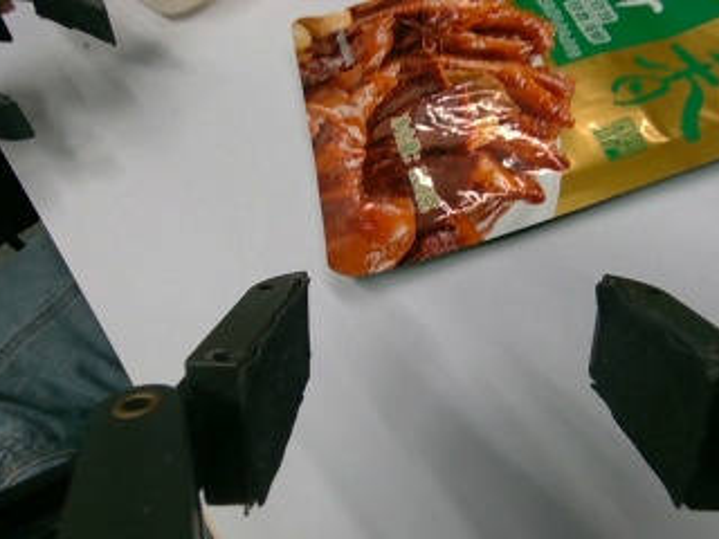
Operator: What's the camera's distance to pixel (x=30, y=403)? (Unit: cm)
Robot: Roughly 31.4 cm.
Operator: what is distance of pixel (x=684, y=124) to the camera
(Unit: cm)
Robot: Looks like 14.4 cm.
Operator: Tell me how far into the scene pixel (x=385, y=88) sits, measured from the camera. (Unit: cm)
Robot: 19.4 cm.
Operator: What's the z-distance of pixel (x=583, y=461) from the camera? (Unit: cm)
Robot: Estimated at 11.0 cm.
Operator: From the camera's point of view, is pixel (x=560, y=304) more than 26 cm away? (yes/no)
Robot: No
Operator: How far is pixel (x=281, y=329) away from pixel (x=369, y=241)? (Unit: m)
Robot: It's about 0.082 m.
